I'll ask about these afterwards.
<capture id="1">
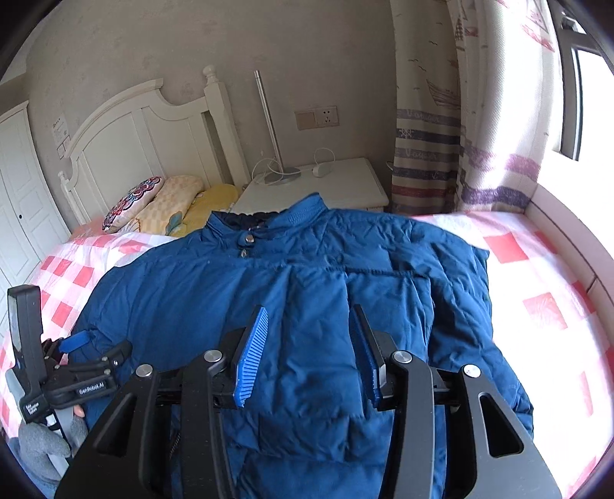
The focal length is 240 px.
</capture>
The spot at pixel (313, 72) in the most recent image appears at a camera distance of 73.7 cm.
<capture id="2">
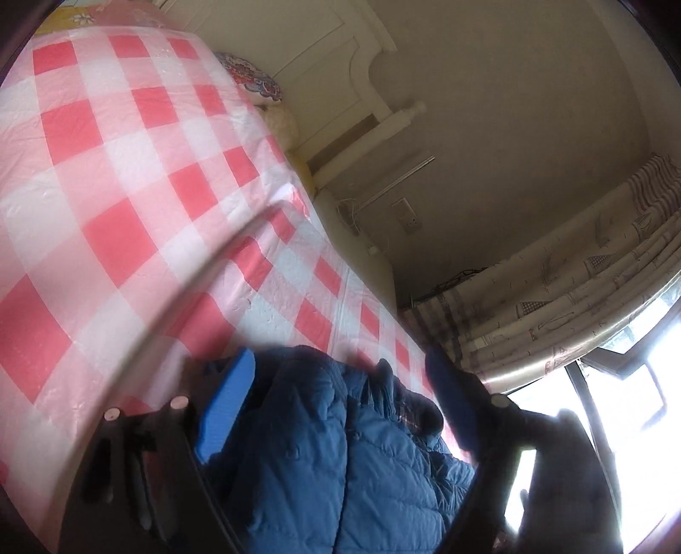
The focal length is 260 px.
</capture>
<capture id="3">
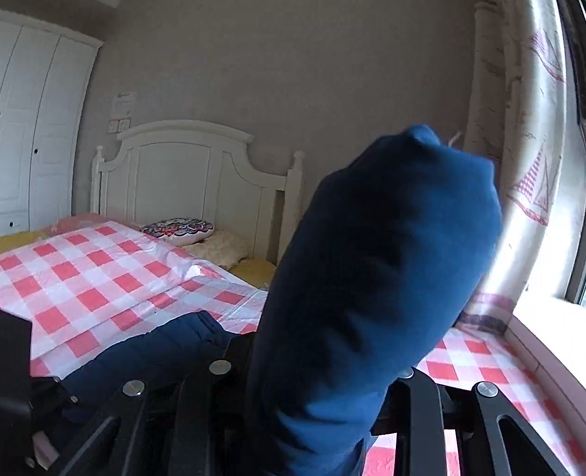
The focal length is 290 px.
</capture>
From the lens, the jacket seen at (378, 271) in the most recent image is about 5.3 cm away.
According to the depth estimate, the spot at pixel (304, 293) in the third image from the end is 17.2 cm from the camera.
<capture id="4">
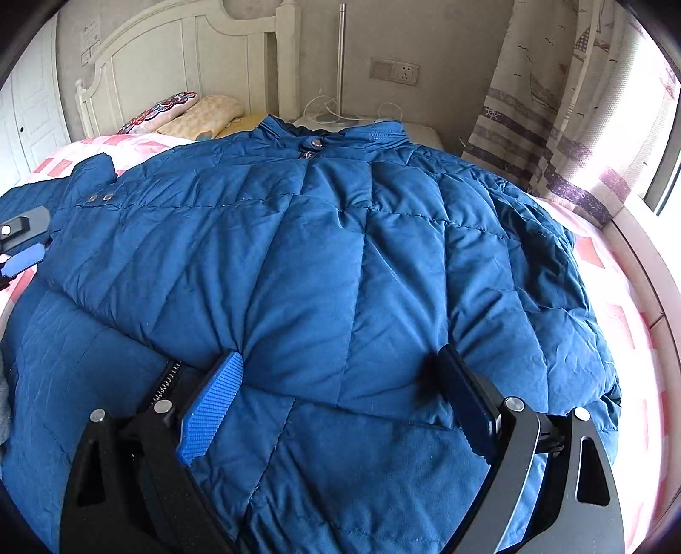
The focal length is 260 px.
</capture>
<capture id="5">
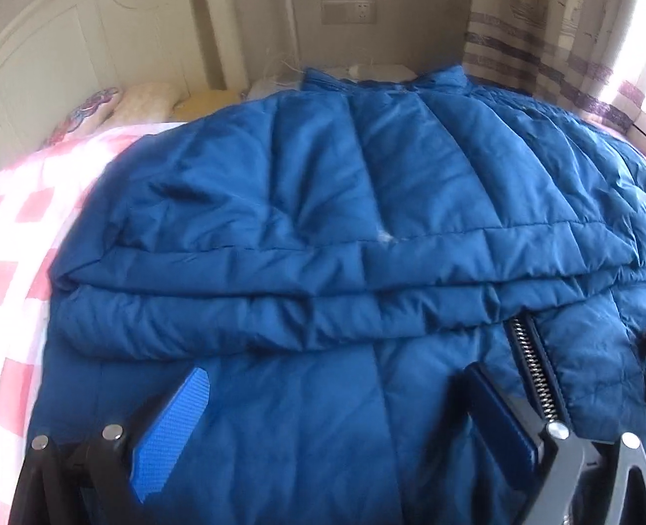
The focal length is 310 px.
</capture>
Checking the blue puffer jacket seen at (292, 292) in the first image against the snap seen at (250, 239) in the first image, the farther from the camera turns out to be the snap.
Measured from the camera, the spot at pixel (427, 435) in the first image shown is 4.0 cm away.
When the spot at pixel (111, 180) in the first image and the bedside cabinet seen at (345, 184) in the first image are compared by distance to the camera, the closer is the bedside cabinet seen at (345, 184) in the first image.
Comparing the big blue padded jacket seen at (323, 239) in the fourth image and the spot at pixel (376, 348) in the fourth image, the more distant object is the big blue padded jacket seen at (323, 239) in the fourth image.
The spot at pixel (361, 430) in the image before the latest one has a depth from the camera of 9.1 cm.
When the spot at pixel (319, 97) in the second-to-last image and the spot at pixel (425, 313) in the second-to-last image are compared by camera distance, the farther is the spot at pixel (319, 97) in the second-to-last image.
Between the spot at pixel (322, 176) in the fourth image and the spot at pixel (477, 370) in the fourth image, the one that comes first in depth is the spot at pixel (477, 370) in the fourth image.
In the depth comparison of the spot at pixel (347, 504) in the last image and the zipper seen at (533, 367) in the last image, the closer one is the spot at pixel (347, 504) in the last image.
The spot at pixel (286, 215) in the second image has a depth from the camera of 40.4 cm.
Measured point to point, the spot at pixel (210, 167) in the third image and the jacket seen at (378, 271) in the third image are 151.9 cm apart.
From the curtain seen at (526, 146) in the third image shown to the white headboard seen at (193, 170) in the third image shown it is 148.9 cm.
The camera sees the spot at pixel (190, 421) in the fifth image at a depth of 8.6 cm.
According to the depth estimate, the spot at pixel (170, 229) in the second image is 20.4 cm from the camera.
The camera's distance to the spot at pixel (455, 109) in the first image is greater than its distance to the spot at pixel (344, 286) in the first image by 33.7 cm.
